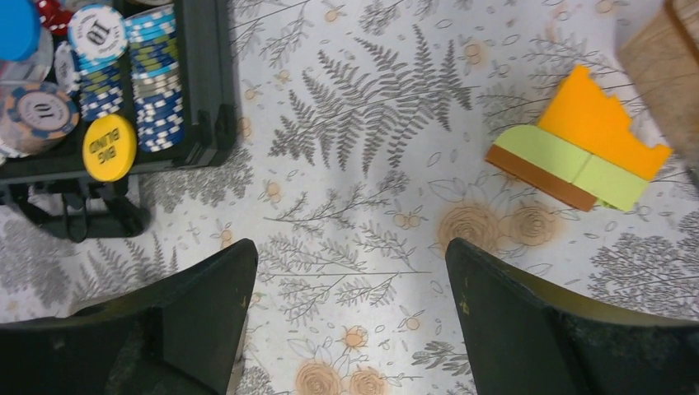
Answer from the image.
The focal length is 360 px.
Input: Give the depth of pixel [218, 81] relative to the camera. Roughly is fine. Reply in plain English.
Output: Maybe 268 millimetres.
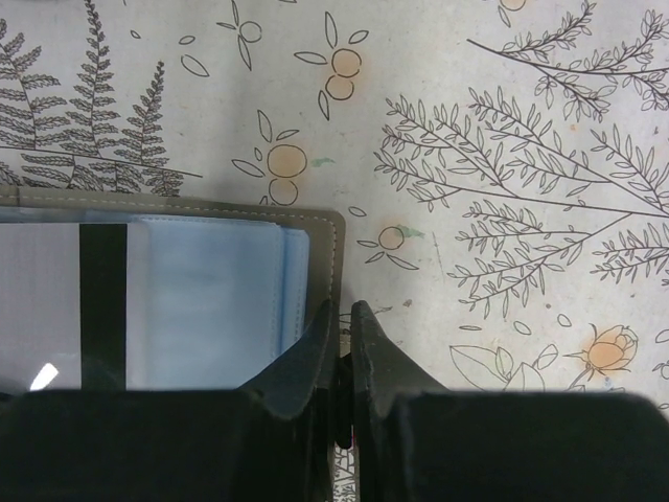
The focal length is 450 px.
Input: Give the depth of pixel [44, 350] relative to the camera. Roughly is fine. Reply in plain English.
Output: Maybe 139 millimetres.
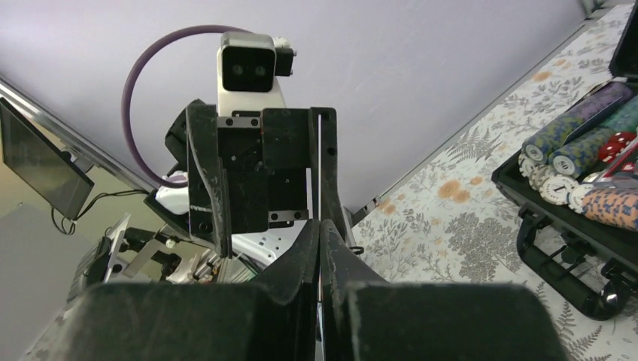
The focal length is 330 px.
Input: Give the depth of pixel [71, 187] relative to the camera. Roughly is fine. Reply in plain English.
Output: Maybe 730 millimetres.
